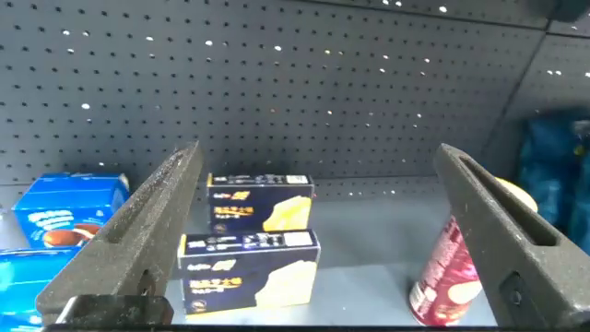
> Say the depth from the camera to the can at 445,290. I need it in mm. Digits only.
400
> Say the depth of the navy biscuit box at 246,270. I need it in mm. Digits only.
390
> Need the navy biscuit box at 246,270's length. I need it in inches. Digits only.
6.8
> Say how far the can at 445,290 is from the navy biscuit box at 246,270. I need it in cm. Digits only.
26.7
